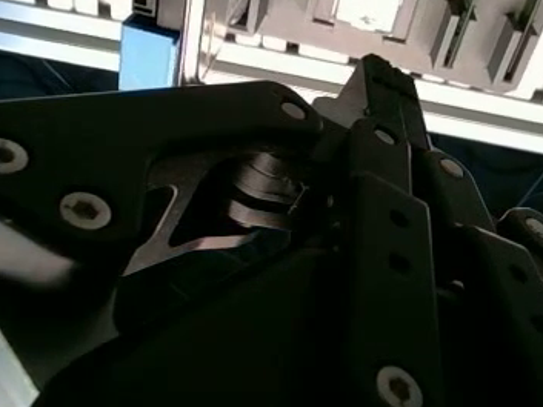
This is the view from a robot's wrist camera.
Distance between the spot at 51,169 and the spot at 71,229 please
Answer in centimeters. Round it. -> 1 cm.
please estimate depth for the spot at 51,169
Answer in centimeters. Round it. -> 8 cm.
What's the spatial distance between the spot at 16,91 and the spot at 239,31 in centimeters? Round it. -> 122 cm.
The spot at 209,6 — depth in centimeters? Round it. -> 22 cm.
